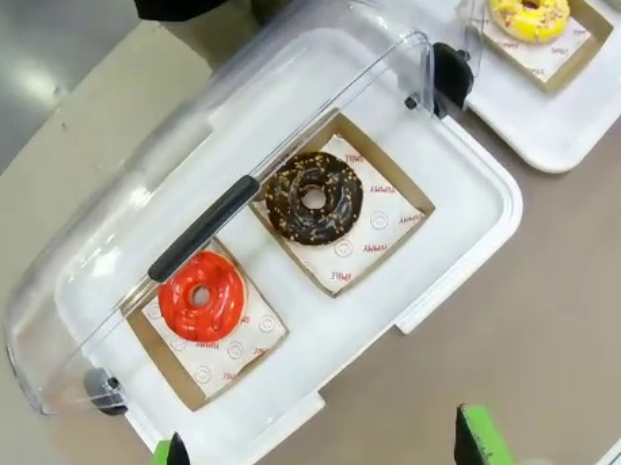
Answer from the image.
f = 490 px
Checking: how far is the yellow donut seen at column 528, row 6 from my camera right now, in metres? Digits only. 0.432
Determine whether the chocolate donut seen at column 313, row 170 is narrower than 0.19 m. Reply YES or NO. YES
